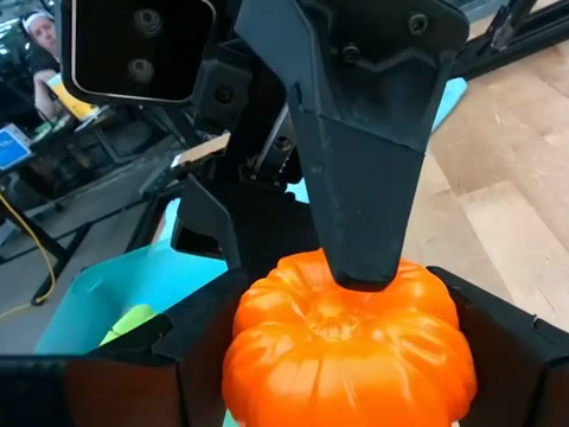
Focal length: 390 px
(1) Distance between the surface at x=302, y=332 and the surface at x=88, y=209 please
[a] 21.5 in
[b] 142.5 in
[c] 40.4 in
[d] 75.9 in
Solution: [b]
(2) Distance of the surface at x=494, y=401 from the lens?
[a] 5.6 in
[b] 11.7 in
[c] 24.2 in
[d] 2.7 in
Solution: [d]
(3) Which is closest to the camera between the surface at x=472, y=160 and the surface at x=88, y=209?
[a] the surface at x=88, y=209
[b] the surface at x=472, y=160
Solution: [b]
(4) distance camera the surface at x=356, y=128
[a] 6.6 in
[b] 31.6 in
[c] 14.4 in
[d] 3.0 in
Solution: [d]
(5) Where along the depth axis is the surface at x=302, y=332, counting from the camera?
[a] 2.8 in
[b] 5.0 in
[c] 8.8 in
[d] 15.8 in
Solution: [a]
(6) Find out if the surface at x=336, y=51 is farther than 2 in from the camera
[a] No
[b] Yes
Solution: [b]
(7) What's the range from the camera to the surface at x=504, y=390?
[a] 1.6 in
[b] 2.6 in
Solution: [b]
